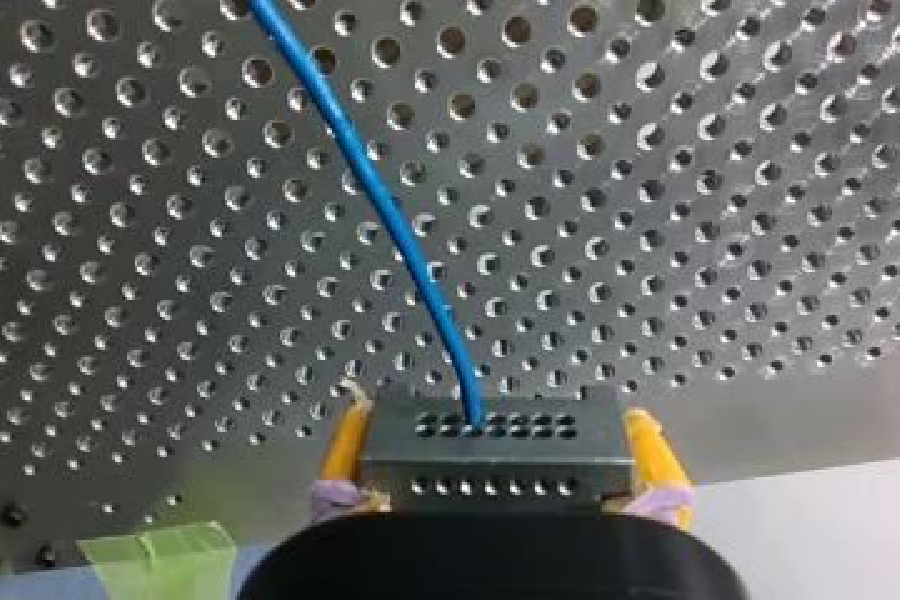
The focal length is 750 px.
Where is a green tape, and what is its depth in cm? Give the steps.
Location: (166, 563)
Edge pixels: (91, 561), (233, 561)
Span in pixels = 233 − 91 = 142 px
Real span ≈ 6.8 cm
Distance = focal length × real span ÷ span in pixels = 750 × 6.8 ÷ 142 = 35.9 cm
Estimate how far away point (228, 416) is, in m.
0.316
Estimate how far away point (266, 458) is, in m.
0.331
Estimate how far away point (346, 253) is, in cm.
27.2
